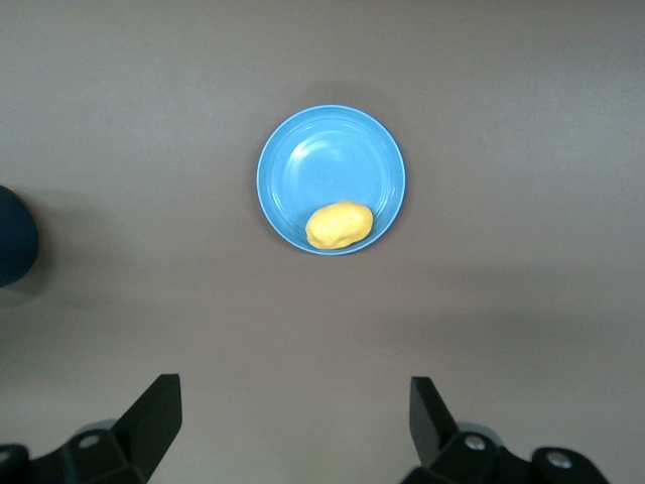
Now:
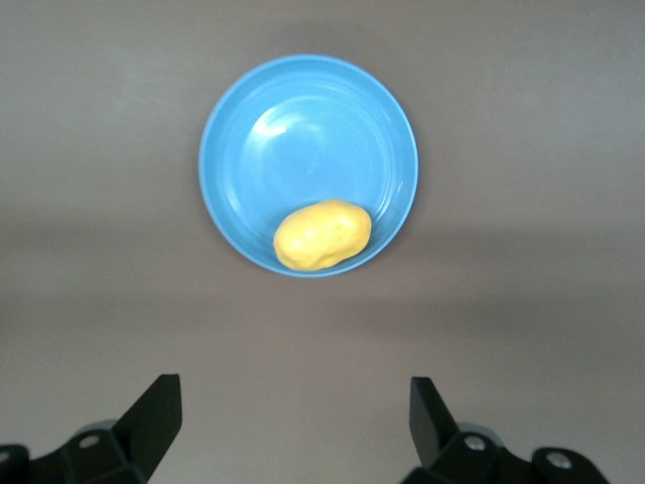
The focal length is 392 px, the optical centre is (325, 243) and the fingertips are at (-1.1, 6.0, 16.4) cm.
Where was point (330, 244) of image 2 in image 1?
[345, 229]
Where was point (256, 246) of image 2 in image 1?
[291, 232]
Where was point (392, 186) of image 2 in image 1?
[388, 191]
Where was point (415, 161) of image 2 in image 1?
[403, 176]
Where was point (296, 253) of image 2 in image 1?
[322, 235]
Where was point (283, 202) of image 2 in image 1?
[311, 202]
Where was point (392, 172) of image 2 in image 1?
[388, 182]
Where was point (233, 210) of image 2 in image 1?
[276, 206]
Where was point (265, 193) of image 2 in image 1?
[299, 196]
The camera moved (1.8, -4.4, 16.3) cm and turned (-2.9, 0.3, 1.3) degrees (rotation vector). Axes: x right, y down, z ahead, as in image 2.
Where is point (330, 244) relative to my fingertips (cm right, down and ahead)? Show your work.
Match in image 1: (345, 229)
Lens distortion: small
With the camera's turn undone = (345, 229) rotated by (2.9, -0.3, -1.3) degrees = (342, 209)
Shift in y = 209 - 244 = -35 px
Pixels from centre = 209 - 243 = -34 px
Depth = (focal length * move down - pixels from centre * move ahead) / shift = (392 * (-4.4) - (-34) * 16.3) / (-35) = (-1724.8 - (-554.2)) / (-35) = -1170.6 / (-35) = 33.4 cm
Right of the camera = (x - centre x) * depth / focal length = (330 - 325) * 33.4 / 392 = 0.4 cm
Down from the camera = (y - centre y) * depth / focal length = (244 - 243) * 33.4 / 392 = 0.1 cm
Offset = (right, down, depth) - fingertips = (0.4, 0.1, 33.4) - (-1.1, 6.0, 16.4) = (1.5, -5.9, 17.0) cm
Between the fingers? no
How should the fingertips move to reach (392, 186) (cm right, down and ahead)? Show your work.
Match in image 1: (388, 191)
Lens distortion: small, but the shift is too small to rely on once the turn is undone
Depth ~ 37.1 cm
Right of the camera = (x - centre x) * depth / focal length = (392 - 325) * 37.1 / 392 = 6.3 cm
Down from the camera = (y - centre y) * depth / focal length = (186 - 243) * 37.1 / 392 = -5.4 cm
Offset = (right, down, depth) - fingertips = (6.3, -5.4, 37.1) - (-1.1, 6.0, 16.4) = (7.4, -11.4, 20.7) cm
Between the fingers? no
